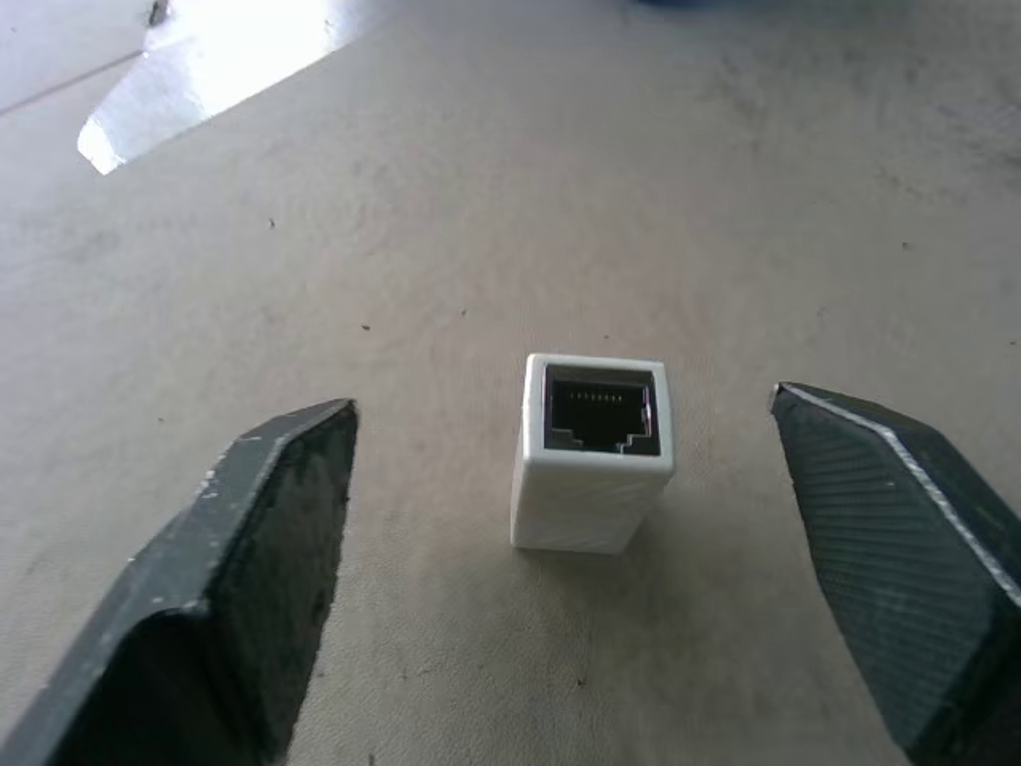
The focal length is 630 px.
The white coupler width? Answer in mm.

Approximately 20 millimeters

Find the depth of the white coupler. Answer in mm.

Approximately 83 millimeters

